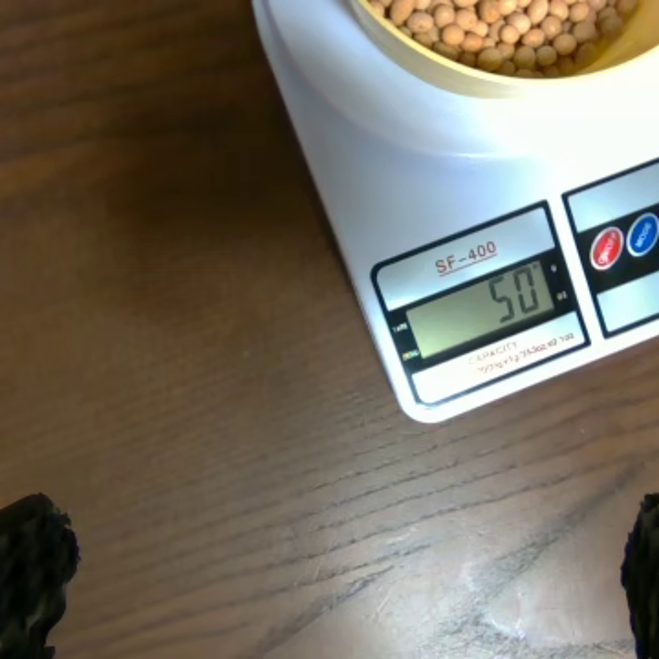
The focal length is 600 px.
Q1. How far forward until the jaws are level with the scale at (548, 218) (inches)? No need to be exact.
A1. 5 in along the approach axis.

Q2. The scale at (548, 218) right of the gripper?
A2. yes

